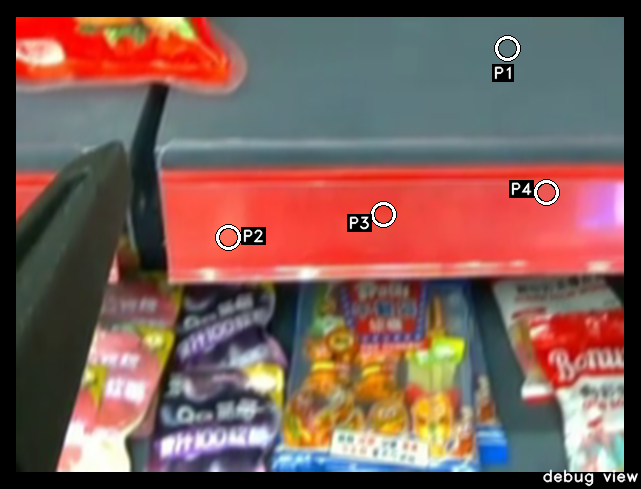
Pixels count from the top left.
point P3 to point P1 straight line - 9.0 cm
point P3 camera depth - 22.9 cm
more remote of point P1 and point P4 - Point P1
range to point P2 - 23.0 cm
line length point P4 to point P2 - 10.4 cm
